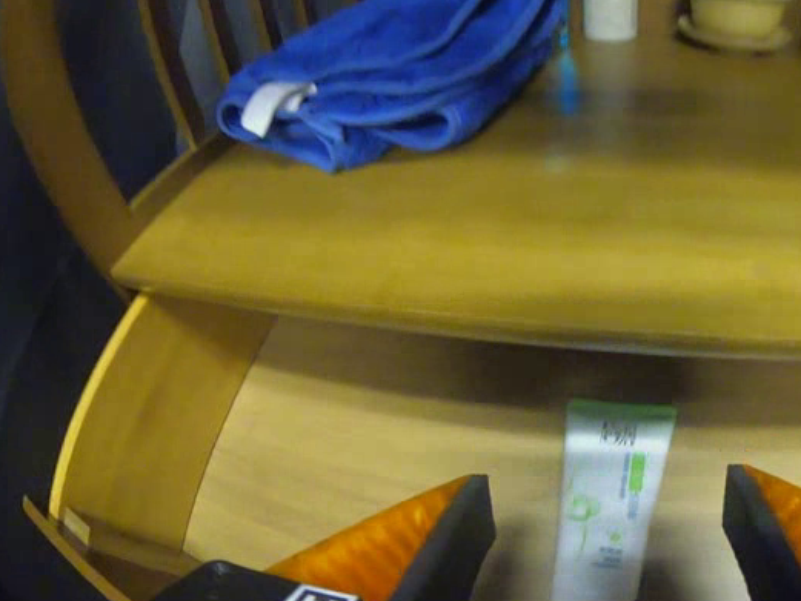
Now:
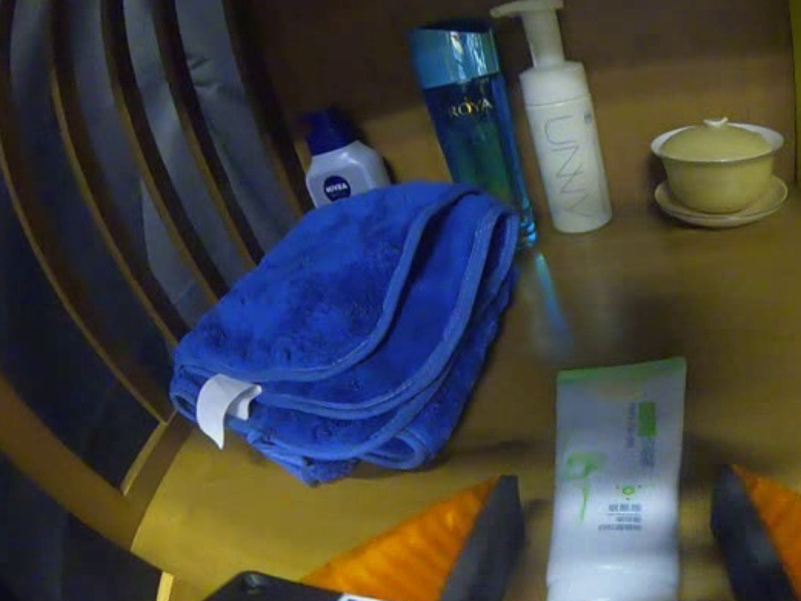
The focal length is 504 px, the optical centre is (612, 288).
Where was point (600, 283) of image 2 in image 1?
[616, 77]
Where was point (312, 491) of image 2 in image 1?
[334, 177]
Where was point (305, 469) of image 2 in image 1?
[339, 148]
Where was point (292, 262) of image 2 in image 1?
[368, 6]
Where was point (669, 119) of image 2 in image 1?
out of view
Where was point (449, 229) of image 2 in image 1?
out of view
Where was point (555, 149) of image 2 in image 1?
out of view
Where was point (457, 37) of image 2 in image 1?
out of view
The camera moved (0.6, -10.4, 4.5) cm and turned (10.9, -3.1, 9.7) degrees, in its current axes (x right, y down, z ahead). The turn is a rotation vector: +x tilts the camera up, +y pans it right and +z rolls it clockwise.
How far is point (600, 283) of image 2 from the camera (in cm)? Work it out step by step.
Match in image 1: (616, 77)
Lens distortion: too large to triangulate
Depth ≈ 29.6 cm
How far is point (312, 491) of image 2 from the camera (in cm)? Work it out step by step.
Match in image 1: (334, 177)
Lens distortion: too large to triangulate
Depth ≈ 18.5 cm
